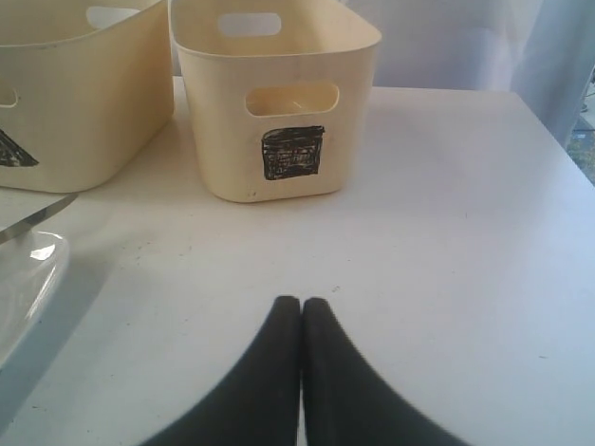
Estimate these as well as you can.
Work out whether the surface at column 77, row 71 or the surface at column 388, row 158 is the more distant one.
The surface at column 388, row 158
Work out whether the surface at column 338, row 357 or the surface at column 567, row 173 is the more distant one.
The surface at column 567, row 173
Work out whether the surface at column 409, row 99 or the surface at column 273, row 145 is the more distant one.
The surface at column 409, row 99
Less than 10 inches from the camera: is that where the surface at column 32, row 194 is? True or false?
False
